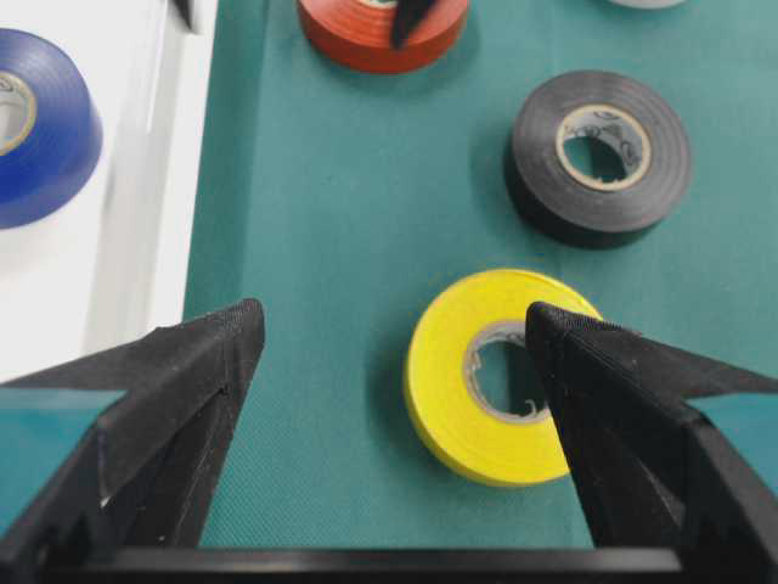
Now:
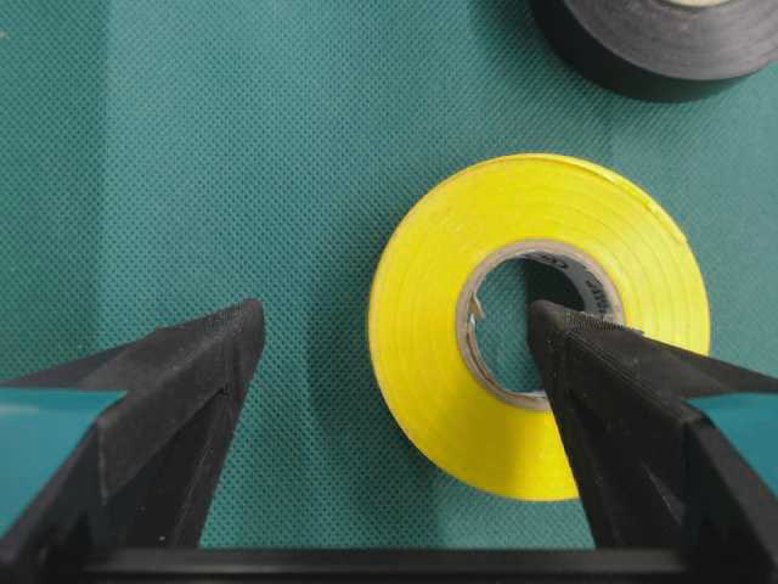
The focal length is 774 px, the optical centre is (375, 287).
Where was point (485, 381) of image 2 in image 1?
[483, 405]
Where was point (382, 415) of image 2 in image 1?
[413, 438]
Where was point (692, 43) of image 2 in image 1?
[605, 210]
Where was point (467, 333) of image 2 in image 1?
[470, 375]
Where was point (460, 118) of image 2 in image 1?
[464, 254]
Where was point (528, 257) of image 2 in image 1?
[508, 339]
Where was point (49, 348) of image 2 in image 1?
hidden
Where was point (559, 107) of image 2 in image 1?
[527, 250]
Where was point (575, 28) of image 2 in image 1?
[534, 201]
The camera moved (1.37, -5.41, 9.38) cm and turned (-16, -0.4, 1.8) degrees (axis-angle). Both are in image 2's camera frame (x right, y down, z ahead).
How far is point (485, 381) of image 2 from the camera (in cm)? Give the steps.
In image 1: (483, 405)
Lens distortion: small
With the camera's turn undone = (483, 405) rotated by (16, 0.4, -1.8) degrees = (488, 184)
Parallax in y = 184 − 381 = -197 px
Pixels from centre = 184 − 287 = -103 px
Depth = (focal length × move down − pixels from centre × move ahead) / parallax = (774 × (-5.41) − (-103) × 9.38) / (-197) = (-4187.34 − (-966.14)) / (-197) = -3221.2 / (-197) = 16.4 cm
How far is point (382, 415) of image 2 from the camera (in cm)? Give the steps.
In image 1: (413, 438)
Lens distortion: small
With the camera's turn undone = (413, 438) rotated by (16, 0.4, -1.8) degrees = (419, 219)
Parallax in y = 219 − 415 = -196 px
Pixels from centre = 219 − 287 = -68 px
Depth = (focal length × move down − pixels from centre × move ahead) / parallax = (774 × (-5.41) − (-68) × 9.38) / (-196) = (-4187.34 − (-637.84)) / (-196) = -3549.5 / (-196) = 18.1 cm
